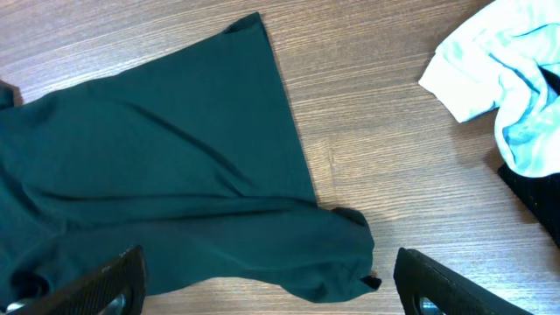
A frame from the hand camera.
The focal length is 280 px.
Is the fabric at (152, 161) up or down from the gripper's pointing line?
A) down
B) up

A

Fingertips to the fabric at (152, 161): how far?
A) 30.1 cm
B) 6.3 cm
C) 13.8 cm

A

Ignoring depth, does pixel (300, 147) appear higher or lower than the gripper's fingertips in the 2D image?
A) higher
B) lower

A

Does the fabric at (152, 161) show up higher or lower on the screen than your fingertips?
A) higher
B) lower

A

